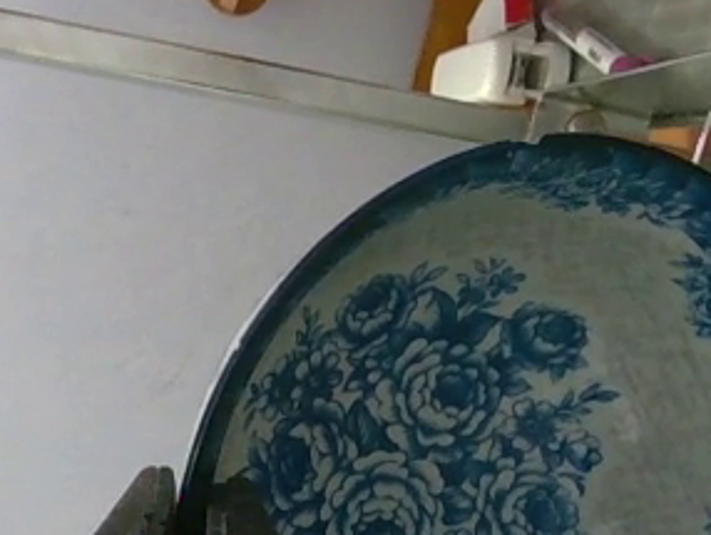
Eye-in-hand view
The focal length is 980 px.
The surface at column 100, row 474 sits 66.1 centimeters from the camera.
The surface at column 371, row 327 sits 15.1 centimeters from the camera.
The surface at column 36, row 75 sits 60.8 centimeters from the camera.
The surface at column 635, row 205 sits 16.0 centimeters from the camera.
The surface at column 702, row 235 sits 16.4 centimeters from the camera.
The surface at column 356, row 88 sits 24.8 centimeters from the camera.
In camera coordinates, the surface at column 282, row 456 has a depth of 14.5 centimeters.
